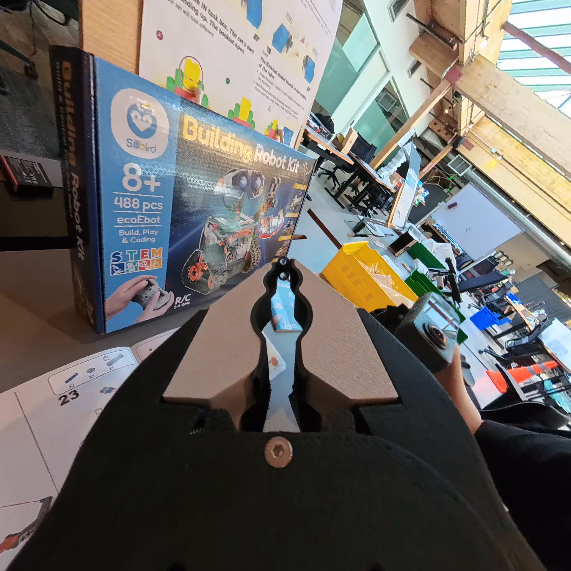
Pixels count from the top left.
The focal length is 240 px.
(1) Between the spot at pixel (49, 169) and the spot at pixel (544, 148), which is at greater depth? Reply in plain English.
Solution: The spot at pixel (544, 148) is more distant.
(2) Between the spot at pixel (559, 239) and the spot at pixel (209, 77), which is at greater depth? Reply in plain English.
Solution: The spot at pixel (559, 239) is more distant.
(3) Between the spot at pixel (543, 315) and the spot at pixel (357, 329), which is at greater depth? Reply in plain English.
Solution: The spot at pixel (543, 315) is more distant.
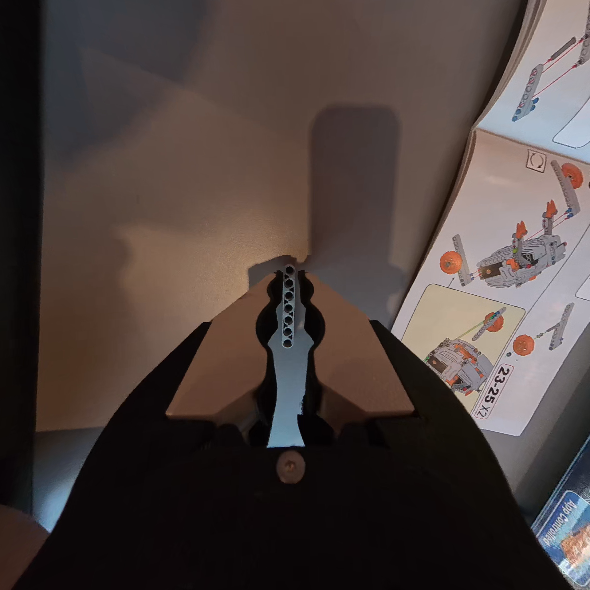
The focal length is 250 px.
(4) Between the spot at pixel (383, 64) and the spot at pixel (470, 300), which is at greater depth? Reply in plain English.
Solution: The spot at pixel (470, 300) is more distant.
(5) Between the spot at pixel (329, 339) and the spot at pixel (147, 339), which is at greater depth? Reply in plain English.
Solution: The spot at pixel (147, 339) is more distant.
(6) Between the spot at pixel (15, 379) and the spot at pixel (21, 151), which is at greater depth? Reply in plain English.
Solution: The spot at pixel (15, 379) is more distant.
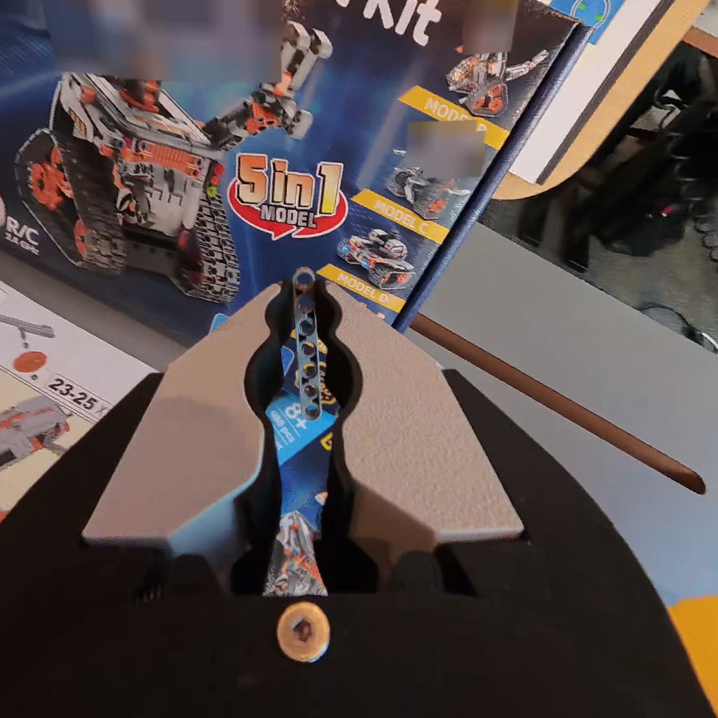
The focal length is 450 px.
(7) Between the spot at pixel (120, 531) and the spot at pixel (491, 403), which is at greater depth? Reply in plain English.
Solution: The spot at pixel (491, 403) is more distant.
(8) Between the spot at pixel (691, 238) and the spot at pixel (153, 146), which is at greater depth? Reply in plain English.
Solution: The spot at pixel (691, 238) is more distant.
(9) Between the spot at pixel (646, 36) and the spot at pixel (48, 581), which is at greater depth? Reply in plain English.
Solution: The spot at pixel (646, 36) is more distant.
